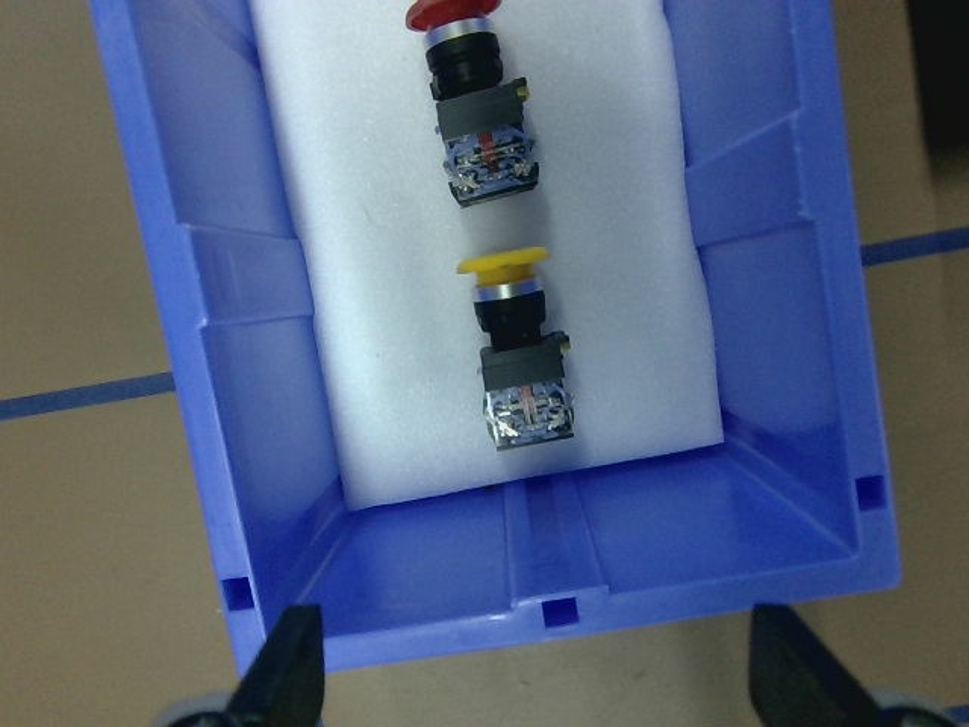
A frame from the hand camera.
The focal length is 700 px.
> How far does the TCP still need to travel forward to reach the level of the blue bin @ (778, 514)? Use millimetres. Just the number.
82
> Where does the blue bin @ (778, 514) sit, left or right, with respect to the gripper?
right
